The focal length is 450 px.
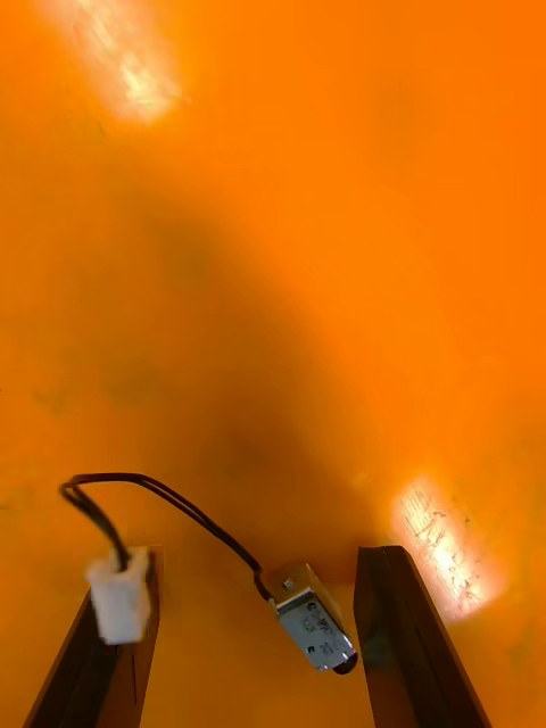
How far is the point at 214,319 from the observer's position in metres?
0.09

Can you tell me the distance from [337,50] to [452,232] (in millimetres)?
38

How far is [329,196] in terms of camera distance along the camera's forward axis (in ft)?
0.27

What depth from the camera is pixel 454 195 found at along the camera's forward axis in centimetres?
8.4

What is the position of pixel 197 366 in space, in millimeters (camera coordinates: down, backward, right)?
(3, -88, -13)

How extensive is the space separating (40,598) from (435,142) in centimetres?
12.5

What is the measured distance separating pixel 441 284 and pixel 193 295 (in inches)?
1.92

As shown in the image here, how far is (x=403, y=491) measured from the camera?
0.10 m

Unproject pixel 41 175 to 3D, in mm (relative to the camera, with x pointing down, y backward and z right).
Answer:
(-30, -75, -37)

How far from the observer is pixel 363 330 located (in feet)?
0.29

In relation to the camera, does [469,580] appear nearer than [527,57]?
No

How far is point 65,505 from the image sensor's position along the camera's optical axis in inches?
3.65

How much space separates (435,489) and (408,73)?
0.09 metres

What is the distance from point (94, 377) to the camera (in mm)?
86

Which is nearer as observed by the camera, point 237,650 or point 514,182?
point 514,182

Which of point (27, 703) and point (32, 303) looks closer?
point (32, 303)

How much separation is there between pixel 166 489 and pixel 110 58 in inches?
3.15

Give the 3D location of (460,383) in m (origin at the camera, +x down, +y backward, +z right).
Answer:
(0.007, -0.096, 0.043)

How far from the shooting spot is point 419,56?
7.6 centimetres

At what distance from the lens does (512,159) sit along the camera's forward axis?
83 mm

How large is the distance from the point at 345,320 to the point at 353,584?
65mm
